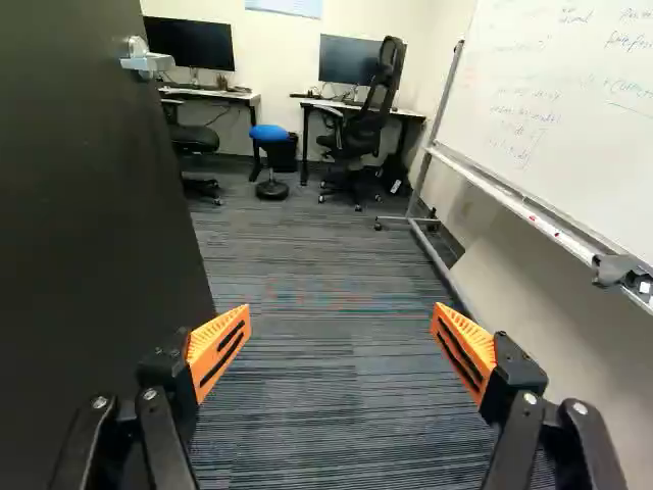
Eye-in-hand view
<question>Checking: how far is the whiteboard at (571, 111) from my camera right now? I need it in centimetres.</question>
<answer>75.9</answer>
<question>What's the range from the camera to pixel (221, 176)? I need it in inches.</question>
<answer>102.7</answer>
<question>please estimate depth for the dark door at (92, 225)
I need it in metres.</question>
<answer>0.355</answer>
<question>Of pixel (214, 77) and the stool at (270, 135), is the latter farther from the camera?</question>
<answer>no</answer>
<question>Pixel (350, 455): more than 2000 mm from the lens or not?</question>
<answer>no</answer>
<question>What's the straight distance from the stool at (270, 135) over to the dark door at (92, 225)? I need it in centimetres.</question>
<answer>179.1</answer>
